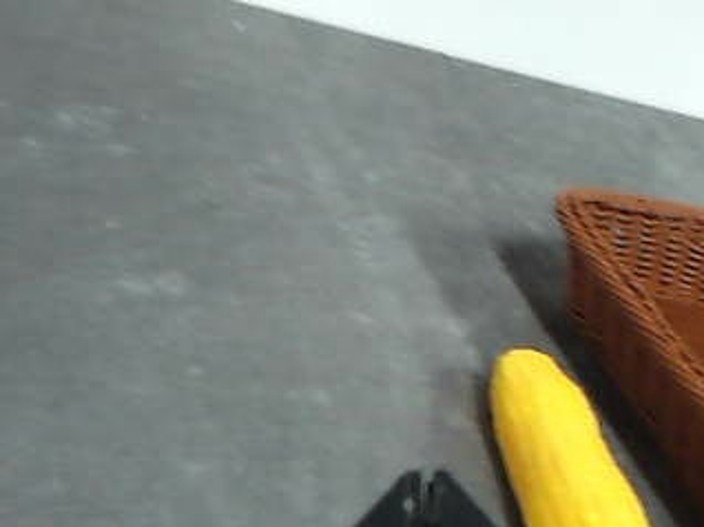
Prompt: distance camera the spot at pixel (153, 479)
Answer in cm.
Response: 36.3 centimeters

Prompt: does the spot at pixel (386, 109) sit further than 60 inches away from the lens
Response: nope

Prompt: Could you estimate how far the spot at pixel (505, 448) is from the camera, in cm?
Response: 43.3 centimeters

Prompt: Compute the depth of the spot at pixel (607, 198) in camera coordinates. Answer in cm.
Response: 57.9 centimeters

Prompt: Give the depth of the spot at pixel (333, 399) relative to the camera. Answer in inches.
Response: 17.2 inches

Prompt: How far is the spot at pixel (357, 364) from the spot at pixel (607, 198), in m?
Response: 0.205 meters

